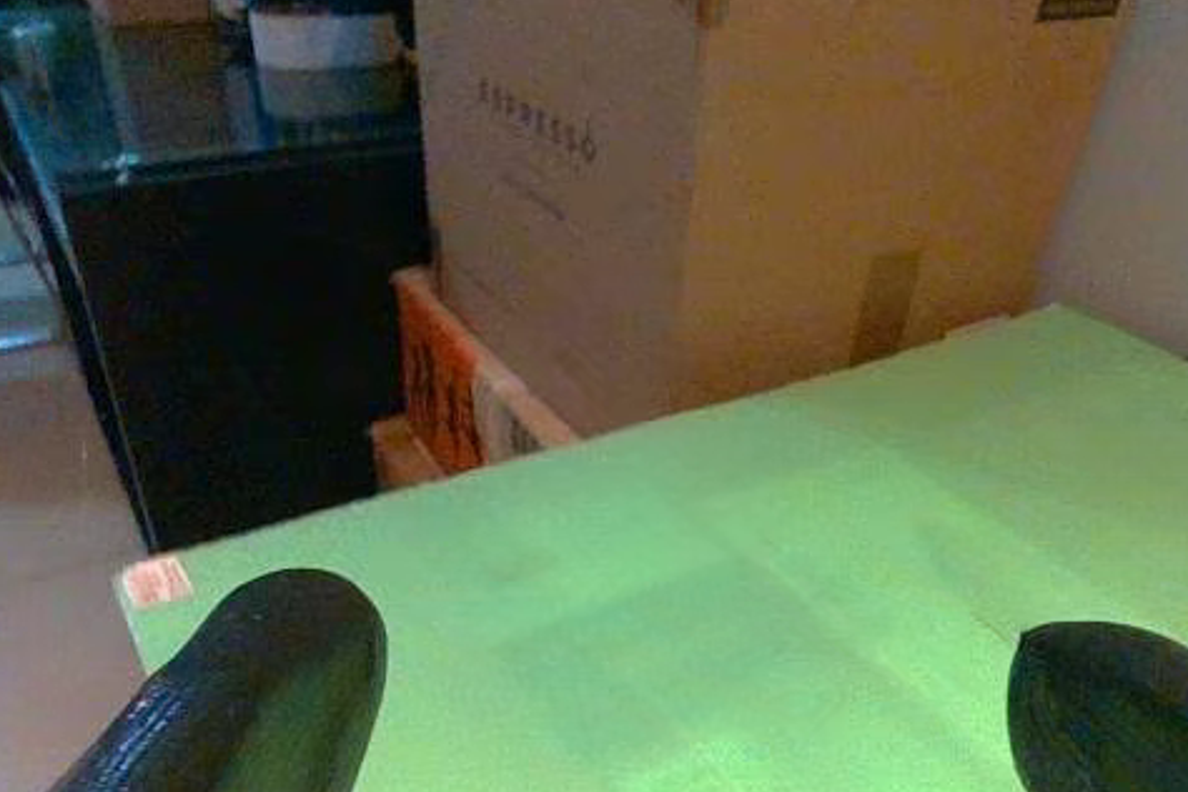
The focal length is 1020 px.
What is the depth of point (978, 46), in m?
0.548
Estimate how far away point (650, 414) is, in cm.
59.8
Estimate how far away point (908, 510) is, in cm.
47.4
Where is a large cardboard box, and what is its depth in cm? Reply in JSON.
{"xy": [735, 166], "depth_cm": 50.6}
